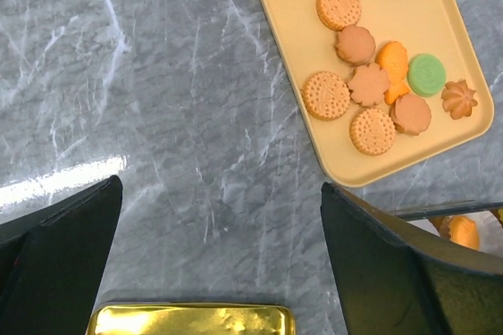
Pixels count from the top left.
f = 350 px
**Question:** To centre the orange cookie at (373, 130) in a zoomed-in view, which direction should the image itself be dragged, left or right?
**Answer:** Left.

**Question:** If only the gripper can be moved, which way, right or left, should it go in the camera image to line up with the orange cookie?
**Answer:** Right.

